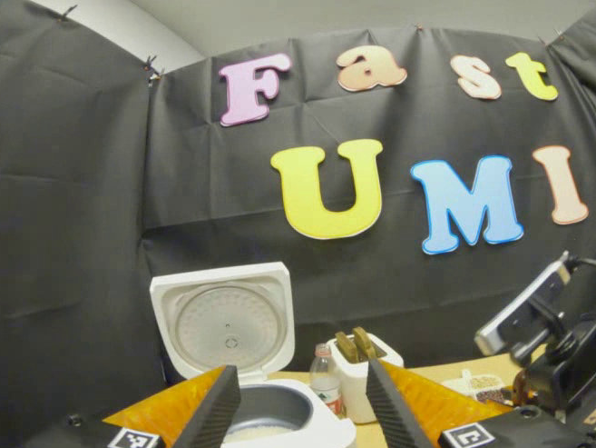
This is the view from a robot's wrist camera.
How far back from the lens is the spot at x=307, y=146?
Looks like 961 mm.
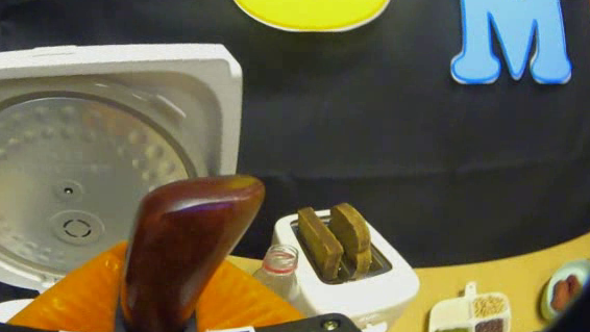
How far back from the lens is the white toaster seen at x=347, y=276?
Looks like 318 mm.
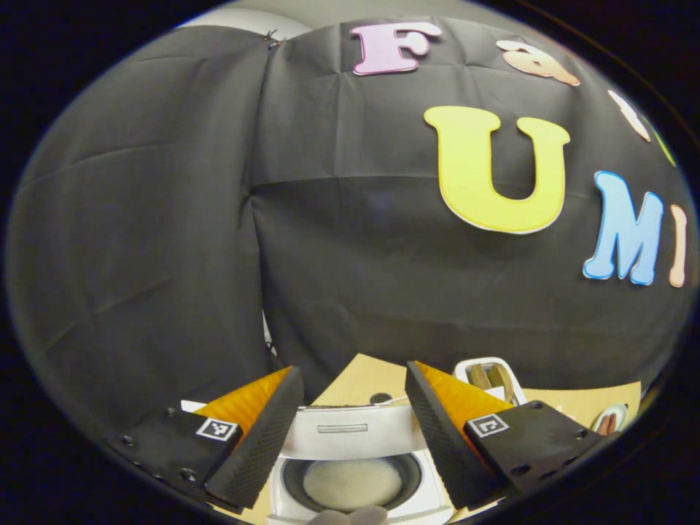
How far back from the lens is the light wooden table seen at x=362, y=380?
Looks like 623 mm.
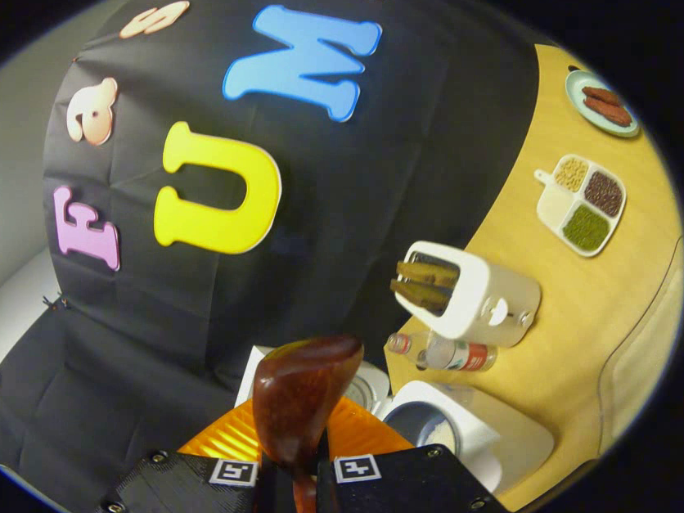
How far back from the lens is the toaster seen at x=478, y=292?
Looks like 299 mm.
